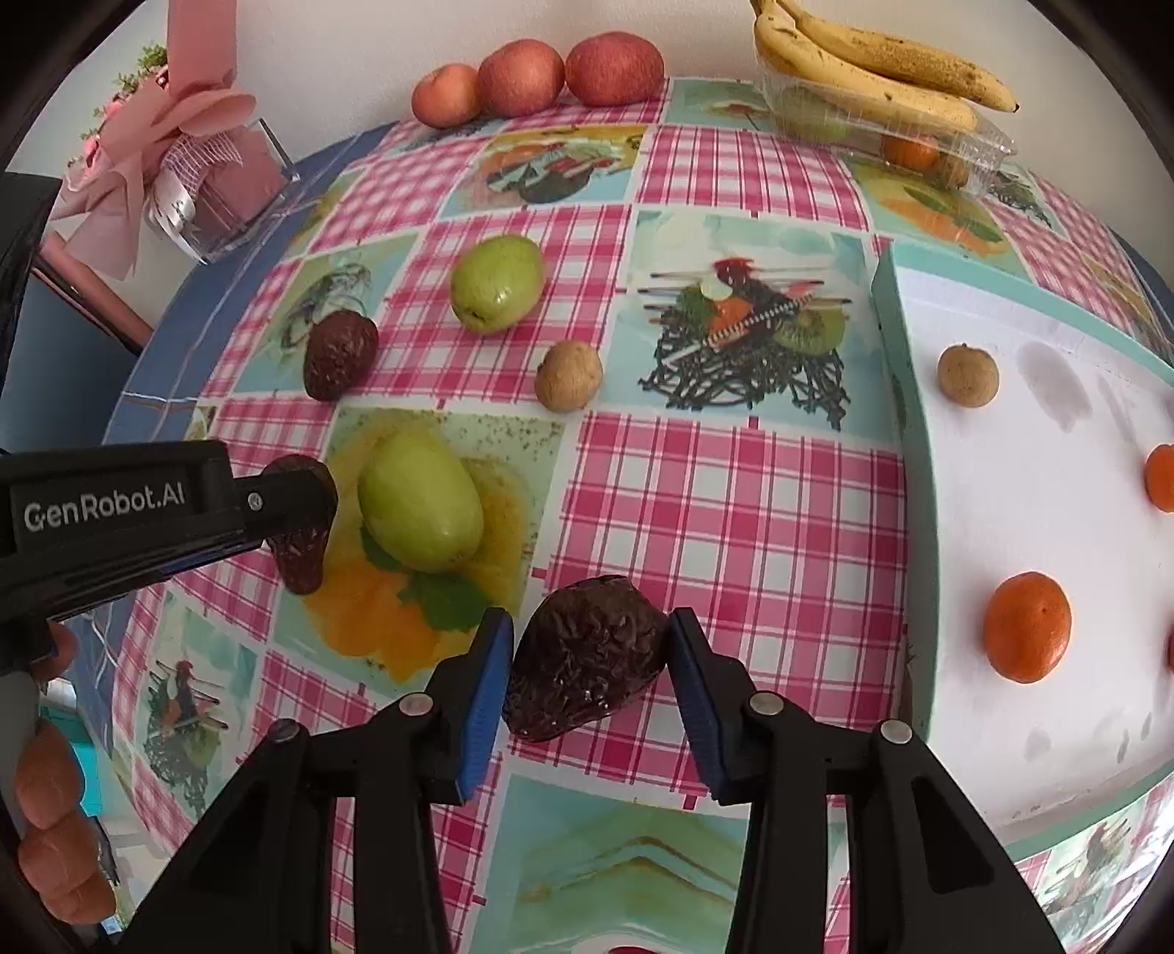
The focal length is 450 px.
| proximity winner the small brown round fruit @ (569,376) vs the dark brown wrinkled date-like fruit @ (593,643) | The dark brown wrinkled date-like fruit |
| the small brown round fruit @ (569,376) aperture needed | 2.2 centimeters |
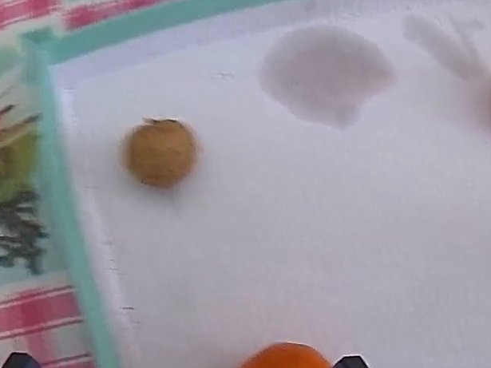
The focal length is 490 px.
| the small brown fruit @ (161,152) aperture needed | 2.5 centimeters |
